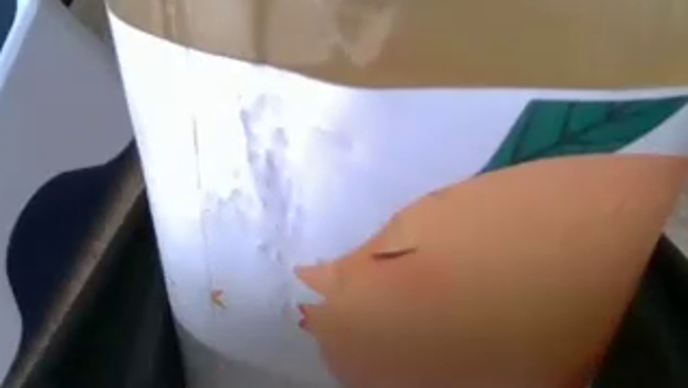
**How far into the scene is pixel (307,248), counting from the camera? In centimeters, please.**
6.9 cm

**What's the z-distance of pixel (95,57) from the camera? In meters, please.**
0.188 m

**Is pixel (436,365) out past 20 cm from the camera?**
no

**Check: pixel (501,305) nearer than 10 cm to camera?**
yes

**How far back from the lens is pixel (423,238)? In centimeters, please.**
6.7 cm

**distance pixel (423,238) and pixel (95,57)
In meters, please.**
0.148 m

